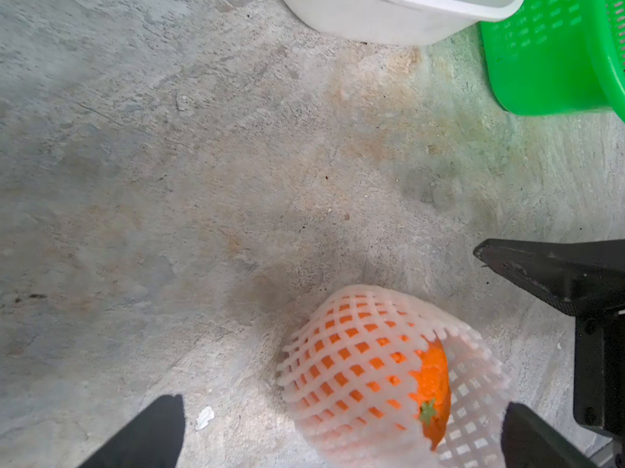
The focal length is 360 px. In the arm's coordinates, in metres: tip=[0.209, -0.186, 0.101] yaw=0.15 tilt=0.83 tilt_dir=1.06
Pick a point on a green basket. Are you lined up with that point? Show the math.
Green basket: pixel (593, 39)
Spot straight below the gripper: (241, 343)
Offset right in the image ~ 0.160 m
Offset up in the image ~ 0.149 m
Image right, in the arm's axes = (cos(yaw), sin(yaw)) = (cos(0.15), sin(0.15)) = (0.989, 0.149)
Image up, in the arm's axes = (-sin(yaw), cos(yaw)) = (-0.149, 0.989)
Move = offset right * image right + offset up * image up = 0.160 * (0.989, 0.149) + 0.149 * (-0.149, 0.989) = (0.136, 0.171) m
New position = tip + move = (0.209, -0.186) + (0.136, 0.171) = (0.345, -0.015) m
Distance to move = sqrt(0.136**2 + 0.171**2) = 0.218 m
Lined up (within 0.02 m)? 0.218 >= 0.02, so no
